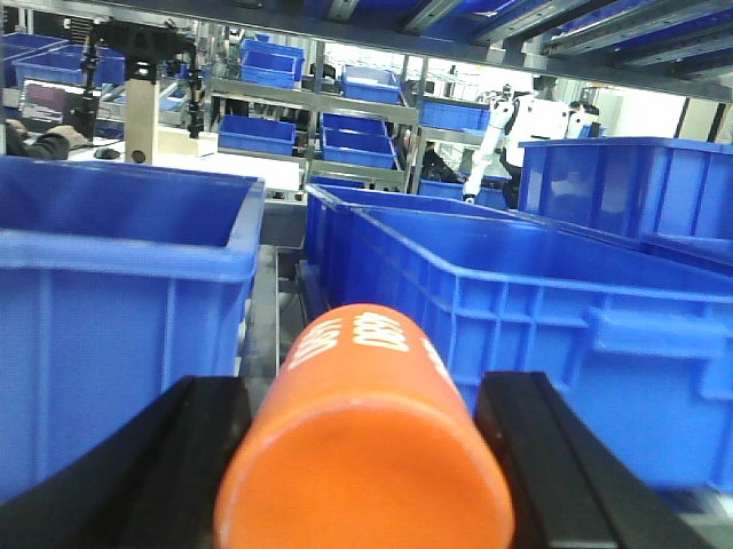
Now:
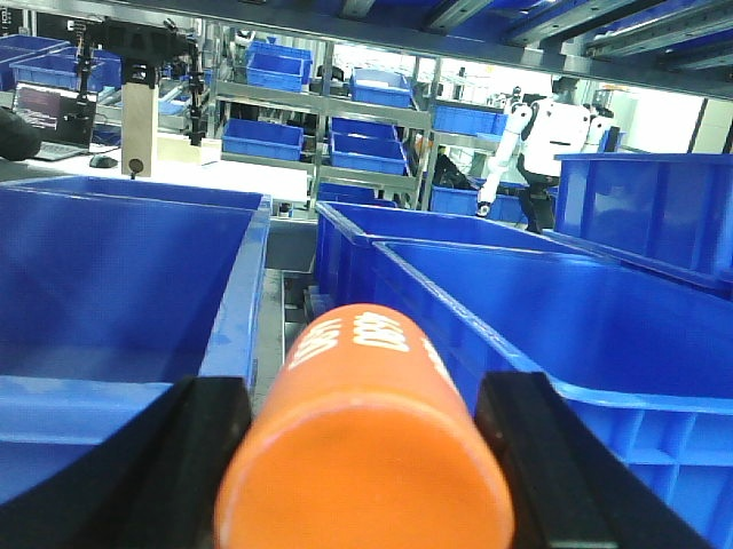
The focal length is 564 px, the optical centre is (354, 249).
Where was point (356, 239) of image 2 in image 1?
[338, 207]
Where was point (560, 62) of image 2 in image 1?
[521, 60]
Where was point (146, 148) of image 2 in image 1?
[147, 140]
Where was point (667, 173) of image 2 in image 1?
[605, 155]
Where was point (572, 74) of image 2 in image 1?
[533, 71]
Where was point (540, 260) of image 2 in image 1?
[491, 225]
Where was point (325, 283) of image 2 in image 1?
[314, 254]
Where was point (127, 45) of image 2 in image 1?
[131, 43]
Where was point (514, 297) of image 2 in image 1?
[469, 256]
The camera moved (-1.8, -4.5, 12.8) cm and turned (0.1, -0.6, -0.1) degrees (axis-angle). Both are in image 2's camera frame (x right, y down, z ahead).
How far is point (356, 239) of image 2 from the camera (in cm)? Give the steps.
Same point in image 1: (338, 207)
Lens distortion: small
Without the rotation = (338, 207) rotated by (-0.1, 0.6, 0.1) degrees = (344, 208)
Shift in y = 208 - 239 = -31 px
Pixels from centre = 208 - 249 = -41 px
Depth = (focal length * move down - pixels from centre * move ahead) / shift = (564 * (-4.5) - (-41) * 12.8) / (-31) = (-2538 - (-524.8)) / (-31) = -2013.2 / (-31) = 64.9 cm
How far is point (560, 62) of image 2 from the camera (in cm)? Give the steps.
Same point in image 1: (521, 60)
Lens distortion: small
Without the rotation = (521, 60) rotated by (-0.1, 0.6, 0.1) degrees = (528, 61)
Shift in x = 528 - 560 = -32 px
Pixels from centre = 528 - 354 = 174 px
Depth = (focal length * move right - pixels from centre * move ahead) / shift = (564 * (-1.8) - 174 * 12.8) / (-32) = (-1015.2 - 2227.2) / (-32) = -3242.4 / (-32) = 101.3 cm
